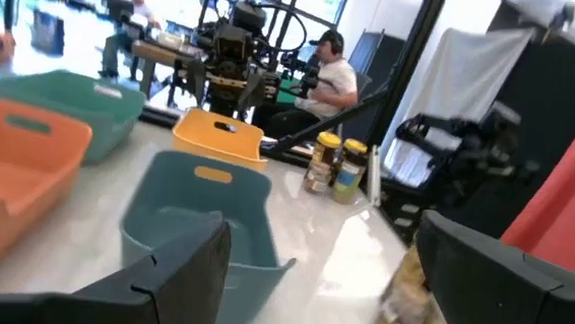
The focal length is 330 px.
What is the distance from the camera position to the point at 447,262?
86 millimetres

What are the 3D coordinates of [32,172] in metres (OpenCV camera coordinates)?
(-0.332, 0.013, 0.427)

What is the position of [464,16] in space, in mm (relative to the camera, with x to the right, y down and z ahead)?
(1376, -1126, 2542)

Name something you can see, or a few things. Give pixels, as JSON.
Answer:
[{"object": "blue bin", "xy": [180, 201]}, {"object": "person", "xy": [331, 77]}]

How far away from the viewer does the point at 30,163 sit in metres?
0.426

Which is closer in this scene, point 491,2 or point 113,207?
point 113,207

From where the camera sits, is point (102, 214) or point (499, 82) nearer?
point (102, 214)

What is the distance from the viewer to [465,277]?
0.258 ft

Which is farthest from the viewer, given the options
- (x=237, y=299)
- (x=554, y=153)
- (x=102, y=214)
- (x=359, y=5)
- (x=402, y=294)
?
(x=359, y=5)

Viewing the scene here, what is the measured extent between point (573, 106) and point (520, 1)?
1286 millimetres

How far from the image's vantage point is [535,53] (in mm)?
1756

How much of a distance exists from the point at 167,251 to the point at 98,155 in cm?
49.5

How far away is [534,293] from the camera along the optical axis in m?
0.059

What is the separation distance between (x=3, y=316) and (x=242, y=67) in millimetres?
547

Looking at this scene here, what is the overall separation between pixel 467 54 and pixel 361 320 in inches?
93.18

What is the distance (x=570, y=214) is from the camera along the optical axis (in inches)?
46.24

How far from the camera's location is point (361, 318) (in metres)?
0.400

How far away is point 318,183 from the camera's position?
682 mm
